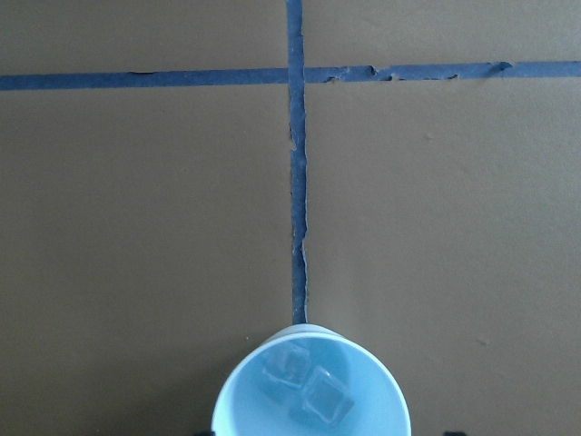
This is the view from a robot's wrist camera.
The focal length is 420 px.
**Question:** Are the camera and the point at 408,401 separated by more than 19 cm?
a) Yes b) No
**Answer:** a) Yes

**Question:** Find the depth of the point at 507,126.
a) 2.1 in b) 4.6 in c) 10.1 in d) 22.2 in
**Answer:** c) 10.1 in

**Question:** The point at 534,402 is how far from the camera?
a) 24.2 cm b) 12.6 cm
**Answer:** a) 24.2 cm

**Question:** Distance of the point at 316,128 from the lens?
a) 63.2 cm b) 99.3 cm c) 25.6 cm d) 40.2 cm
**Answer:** c) 25.6 cm

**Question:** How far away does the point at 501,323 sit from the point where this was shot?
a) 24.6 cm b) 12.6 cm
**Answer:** a) 24.6 cm

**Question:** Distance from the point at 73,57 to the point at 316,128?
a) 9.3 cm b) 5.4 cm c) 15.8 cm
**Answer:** c) 15.8 cm

